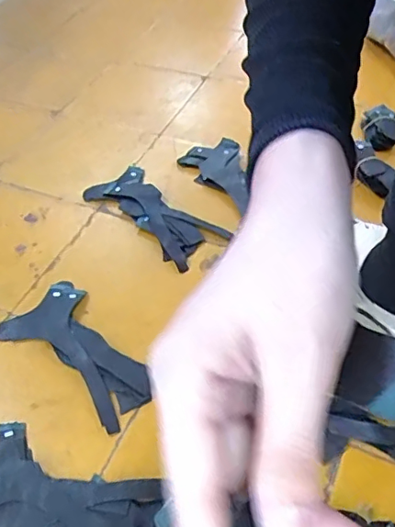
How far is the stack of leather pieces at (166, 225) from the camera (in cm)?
75.9
